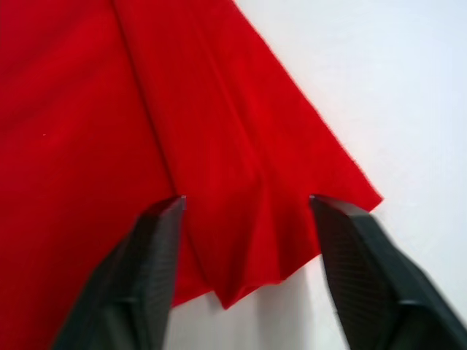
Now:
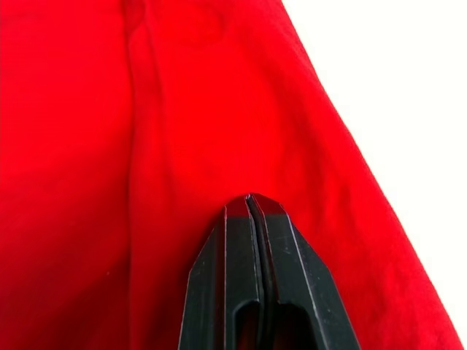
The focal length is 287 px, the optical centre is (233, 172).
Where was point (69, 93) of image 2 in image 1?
out of view
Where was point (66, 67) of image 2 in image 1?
out of view
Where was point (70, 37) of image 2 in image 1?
out of view
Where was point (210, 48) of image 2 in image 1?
out of view
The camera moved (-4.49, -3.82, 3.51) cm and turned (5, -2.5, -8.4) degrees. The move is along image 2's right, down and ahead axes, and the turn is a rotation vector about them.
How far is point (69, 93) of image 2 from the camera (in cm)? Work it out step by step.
Same point in image 1: out of view, so can't triangulate
Depth ≈ 11.1 cm
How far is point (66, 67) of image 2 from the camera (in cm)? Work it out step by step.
Same point in image 1: out of view, so can't triangulate
Depth ≈ 11.7 cm
